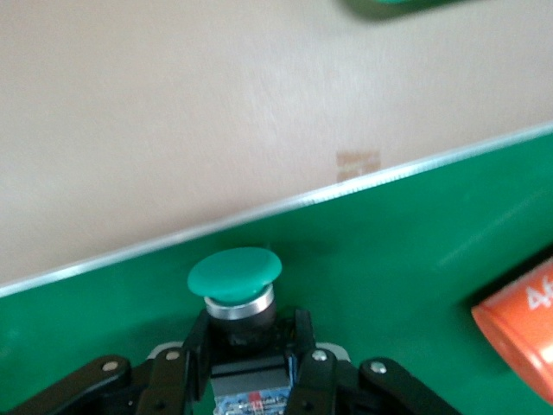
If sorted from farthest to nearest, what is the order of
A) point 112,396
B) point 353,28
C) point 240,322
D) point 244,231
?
point 353,28
point 244,231
point 240,322
point 112,396

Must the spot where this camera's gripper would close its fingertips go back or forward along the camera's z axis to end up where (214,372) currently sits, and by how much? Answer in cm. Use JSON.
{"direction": "back", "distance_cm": 3.2}

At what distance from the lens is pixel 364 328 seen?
163 mm

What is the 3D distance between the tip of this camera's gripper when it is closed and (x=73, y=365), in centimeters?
9.5

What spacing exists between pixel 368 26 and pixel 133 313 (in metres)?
0.22

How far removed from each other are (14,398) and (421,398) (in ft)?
0.64

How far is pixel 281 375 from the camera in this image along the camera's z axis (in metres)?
0.13

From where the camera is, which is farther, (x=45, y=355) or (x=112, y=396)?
(x=45, y=355)

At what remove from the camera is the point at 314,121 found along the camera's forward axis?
221 mm

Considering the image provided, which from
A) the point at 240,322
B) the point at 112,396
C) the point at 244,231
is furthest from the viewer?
the point at 244,231

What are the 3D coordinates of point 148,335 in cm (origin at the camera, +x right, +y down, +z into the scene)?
(-6.5, 6.2, 16.5)

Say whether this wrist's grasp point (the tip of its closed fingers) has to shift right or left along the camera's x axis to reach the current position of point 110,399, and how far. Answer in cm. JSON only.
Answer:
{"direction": "left", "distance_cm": 4.1}

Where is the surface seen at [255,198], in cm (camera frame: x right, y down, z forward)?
(-1.6, -0.7, 22.8)

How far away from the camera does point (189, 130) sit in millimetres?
223

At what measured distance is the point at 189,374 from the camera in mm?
115

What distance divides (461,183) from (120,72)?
21.4 centimetres

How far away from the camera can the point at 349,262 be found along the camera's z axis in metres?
0.16

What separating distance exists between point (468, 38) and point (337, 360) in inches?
8.43

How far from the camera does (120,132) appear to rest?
22.4 centimetres

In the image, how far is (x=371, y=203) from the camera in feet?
0.51

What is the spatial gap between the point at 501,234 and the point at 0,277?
318 mm

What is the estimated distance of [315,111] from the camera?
220 millimetres

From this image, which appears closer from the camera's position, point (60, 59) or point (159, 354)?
point (159, 354)

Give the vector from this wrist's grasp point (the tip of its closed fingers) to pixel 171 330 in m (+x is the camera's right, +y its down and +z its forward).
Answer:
(-0.042, 0.000, 0.000)

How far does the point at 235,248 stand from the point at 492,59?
204mm

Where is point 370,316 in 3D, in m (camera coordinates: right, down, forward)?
(0.045, 0.052, 0.162)

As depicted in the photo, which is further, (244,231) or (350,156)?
(350,156)
